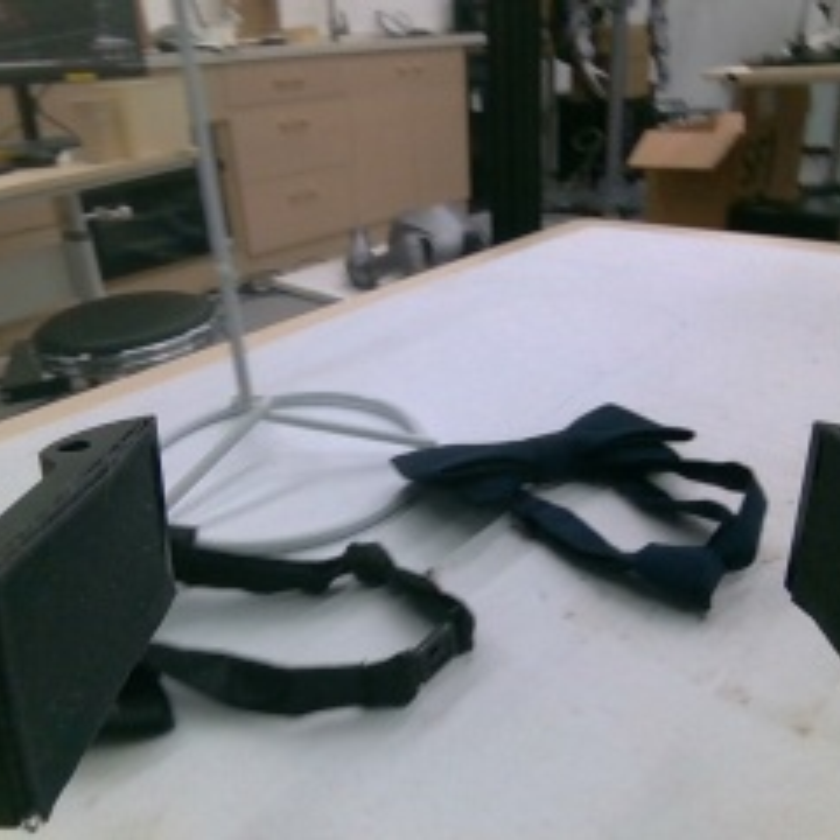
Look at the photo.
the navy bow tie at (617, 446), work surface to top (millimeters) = 25
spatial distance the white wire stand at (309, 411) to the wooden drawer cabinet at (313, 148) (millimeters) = 2843
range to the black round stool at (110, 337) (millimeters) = 1223
